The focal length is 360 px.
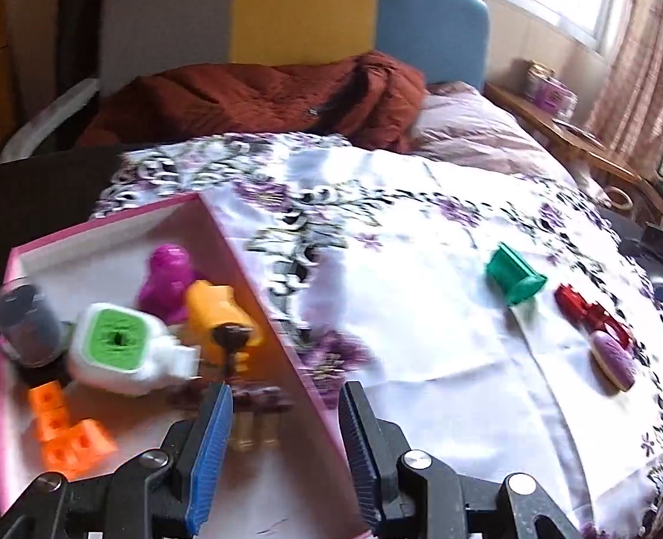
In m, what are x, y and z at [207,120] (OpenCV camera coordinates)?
(-0.213, -0.271, 0.581)

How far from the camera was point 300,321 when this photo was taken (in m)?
0.266

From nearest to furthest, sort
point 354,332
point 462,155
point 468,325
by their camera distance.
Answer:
point 354,332 < point 468,325 < point 462,155

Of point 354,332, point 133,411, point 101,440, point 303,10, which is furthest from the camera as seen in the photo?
point 303,10

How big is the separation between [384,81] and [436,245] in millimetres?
482

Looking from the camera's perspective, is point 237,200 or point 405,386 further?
point 237,200

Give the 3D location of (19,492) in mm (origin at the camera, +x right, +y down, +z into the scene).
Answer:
(-169, 123, 112)

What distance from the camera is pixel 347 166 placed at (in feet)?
1.441

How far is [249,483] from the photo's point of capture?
0.168 meters

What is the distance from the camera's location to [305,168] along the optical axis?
16.50 inches

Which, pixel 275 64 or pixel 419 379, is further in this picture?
pixel 275 64

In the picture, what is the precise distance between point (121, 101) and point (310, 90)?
0.445 metres

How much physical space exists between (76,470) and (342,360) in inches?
7.17

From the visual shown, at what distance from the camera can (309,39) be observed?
79.9 cm

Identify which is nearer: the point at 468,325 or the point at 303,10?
the point at 468,325

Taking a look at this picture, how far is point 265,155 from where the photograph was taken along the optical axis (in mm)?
424

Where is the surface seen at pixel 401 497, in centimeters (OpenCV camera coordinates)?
(1.7, 4.8, 6.6)

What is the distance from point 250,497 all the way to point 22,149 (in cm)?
70.7

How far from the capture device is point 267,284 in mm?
279

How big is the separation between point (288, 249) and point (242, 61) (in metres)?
0.734

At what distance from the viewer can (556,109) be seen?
1126 millimetres

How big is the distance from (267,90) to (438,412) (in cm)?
70.5

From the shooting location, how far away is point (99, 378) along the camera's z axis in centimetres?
15.9
